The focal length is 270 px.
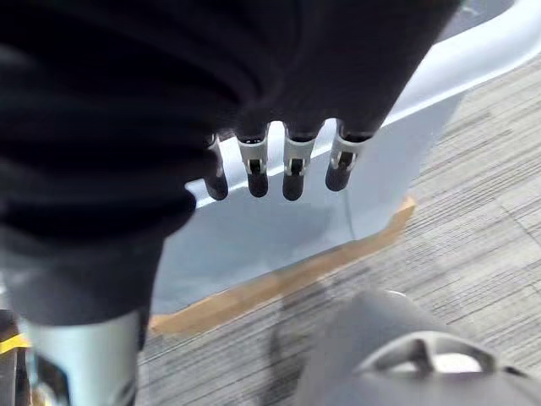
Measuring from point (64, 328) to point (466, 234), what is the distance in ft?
2.165

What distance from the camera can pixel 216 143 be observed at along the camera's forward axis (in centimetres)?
8.4

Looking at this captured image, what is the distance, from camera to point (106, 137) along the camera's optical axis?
0.051 metres

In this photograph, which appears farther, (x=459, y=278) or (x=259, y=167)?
(x=459, y=278)

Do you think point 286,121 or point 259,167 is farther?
point 259,167

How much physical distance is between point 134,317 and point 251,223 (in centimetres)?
21.4

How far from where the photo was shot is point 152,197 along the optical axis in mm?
62

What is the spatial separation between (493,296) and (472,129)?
1.190 ft

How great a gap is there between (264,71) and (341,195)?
25.0 cm

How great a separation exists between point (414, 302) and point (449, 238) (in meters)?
0.148

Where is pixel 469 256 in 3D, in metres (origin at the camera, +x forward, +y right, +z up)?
(0.518, 0.412, -0.078)

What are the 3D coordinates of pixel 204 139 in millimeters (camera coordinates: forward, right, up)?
(68, -14, 19)

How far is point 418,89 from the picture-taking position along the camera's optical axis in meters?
0.155

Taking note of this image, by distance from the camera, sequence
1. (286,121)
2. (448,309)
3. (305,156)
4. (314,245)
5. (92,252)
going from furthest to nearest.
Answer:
(448,309)
(314,245)
(305,156)
(286,121)
(92,252)

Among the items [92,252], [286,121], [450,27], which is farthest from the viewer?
[450,27]

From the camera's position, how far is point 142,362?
64.0 cm

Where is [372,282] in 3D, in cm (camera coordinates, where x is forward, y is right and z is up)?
(55.1, 23.7, -13.7)

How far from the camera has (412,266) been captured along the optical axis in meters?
0.542

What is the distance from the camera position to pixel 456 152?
0.591m

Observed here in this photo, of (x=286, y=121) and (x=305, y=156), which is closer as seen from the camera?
(x=286, y=121)

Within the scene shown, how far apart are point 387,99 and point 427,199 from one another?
0.589 meters

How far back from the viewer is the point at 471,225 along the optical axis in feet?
1.758

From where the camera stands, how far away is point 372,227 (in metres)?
0.438
